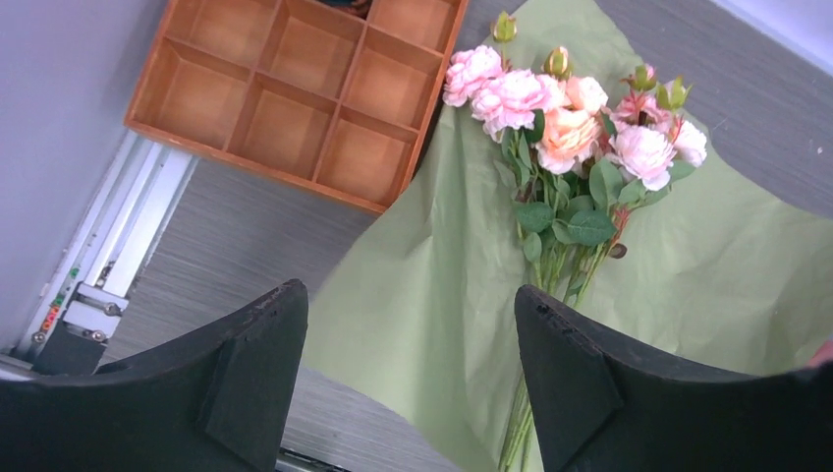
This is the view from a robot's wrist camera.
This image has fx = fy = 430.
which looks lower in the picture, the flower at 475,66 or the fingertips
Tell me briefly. The fingertips are lower in the picture.
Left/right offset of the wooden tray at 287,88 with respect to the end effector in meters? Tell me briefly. Best guess: 0.123 m left.
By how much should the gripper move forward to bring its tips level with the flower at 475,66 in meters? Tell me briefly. Still 0.322 m.
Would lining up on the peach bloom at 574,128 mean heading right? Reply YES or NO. YES.
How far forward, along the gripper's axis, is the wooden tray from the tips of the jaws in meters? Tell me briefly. Around 0.295 m forward.
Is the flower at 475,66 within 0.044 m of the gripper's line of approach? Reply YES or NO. NO.
